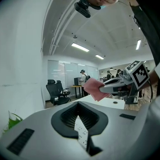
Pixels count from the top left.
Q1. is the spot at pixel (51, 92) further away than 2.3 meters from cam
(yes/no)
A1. No

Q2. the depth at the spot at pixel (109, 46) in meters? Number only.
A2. 3.36

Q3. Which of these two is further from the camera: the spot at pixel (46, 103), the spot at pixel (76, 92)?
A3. spot at pixel (76, 92)

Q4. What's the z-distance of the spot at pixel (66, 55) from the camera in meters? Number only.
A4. 3.05

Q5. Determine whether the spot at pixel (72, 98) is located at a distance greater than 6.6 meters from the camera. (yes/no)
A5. No

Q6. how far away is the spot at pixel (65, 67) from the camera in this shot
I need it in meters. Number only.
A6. 3.00

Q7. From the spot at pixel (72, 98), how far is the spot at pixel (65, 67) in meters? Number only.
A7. 2.09

